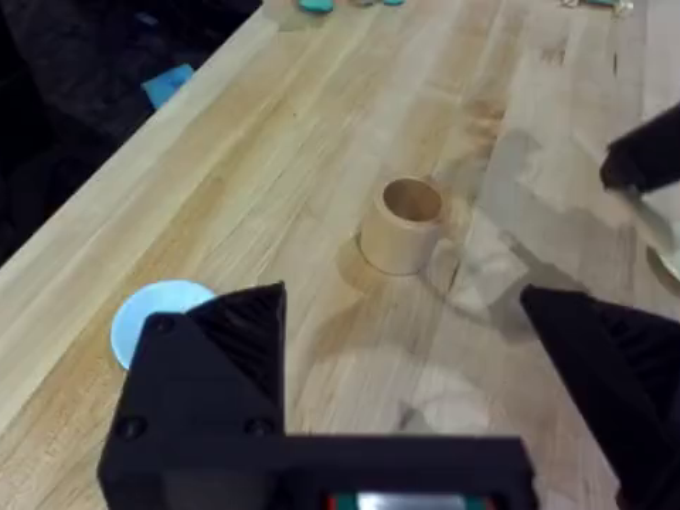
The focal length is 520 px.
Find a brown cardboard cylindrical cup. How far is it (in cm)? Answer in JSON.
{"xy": [401, 224], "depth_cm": 36.7}
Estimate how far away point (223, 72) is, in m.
0.556
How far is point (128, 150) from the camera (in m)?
0.475
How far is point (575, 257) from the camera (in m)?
0.432
